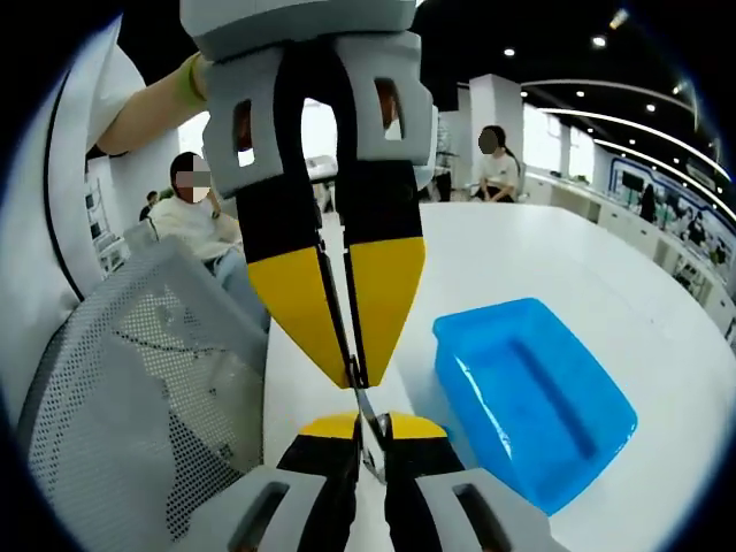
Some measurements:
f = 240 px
Between pixel [316, 307] and the white counter at [552, 247], the more distant from the lens is the white counter at [552, 247].
Pixel [409, 269] and pixel [381, 503] differ in depth, and the closer of them is pixel [409, 269].
The camera is separated from pixel [343, 353] by 7.0 cm.
When pixel [270, 380] and pixel [513, 121] are compared by camera distance, the farther is pixel [513, 121].
Looking through the camera, pixel [378, 136] is about 5.6 cm away.
